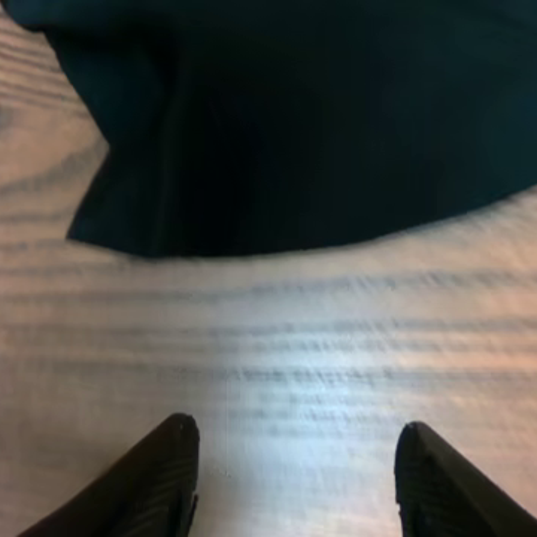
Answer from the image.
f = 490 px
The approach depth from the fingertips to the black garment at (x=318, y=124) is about 68 mm.
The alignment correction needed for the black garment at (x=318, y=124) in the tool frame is 5 mm to the right and 49 mm up.
